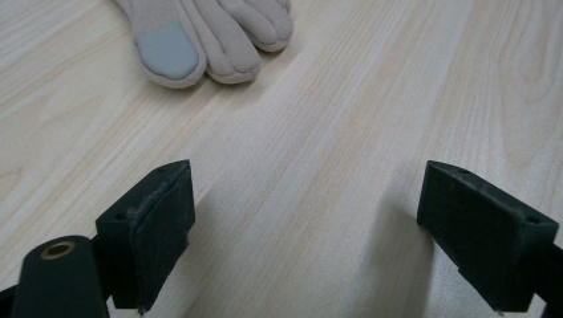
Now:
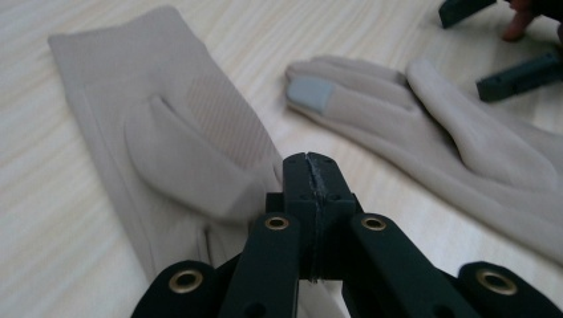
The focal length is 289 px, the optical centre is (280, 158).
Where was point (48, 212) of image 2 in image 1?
out of view
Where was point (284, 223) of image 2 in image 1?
on the gripper
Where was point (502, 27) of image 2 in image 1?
out of view
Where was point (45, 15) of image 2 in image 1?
out of view
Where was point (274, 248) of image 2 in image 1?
on the gripper
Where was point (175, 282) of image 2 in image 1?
on the gripper
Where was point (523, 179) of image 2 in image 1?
out of view
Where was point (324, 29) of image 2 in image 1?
out of view
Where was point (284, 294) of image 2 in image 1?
on the gripper
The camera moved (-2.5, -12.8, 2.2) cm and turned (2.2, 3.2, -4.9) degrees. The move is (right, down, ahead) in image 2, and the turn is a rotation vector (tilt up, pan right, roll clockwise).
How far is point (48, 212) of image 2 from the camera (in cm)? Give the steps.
In image 1: out of view, so can't triangulate
Estimated depth: about 13.9 cm
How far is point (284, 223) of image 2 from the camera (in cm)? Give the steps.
In image 1: it moves with the camera, so can't triangulate
Estimated depth: about 7.2 cm
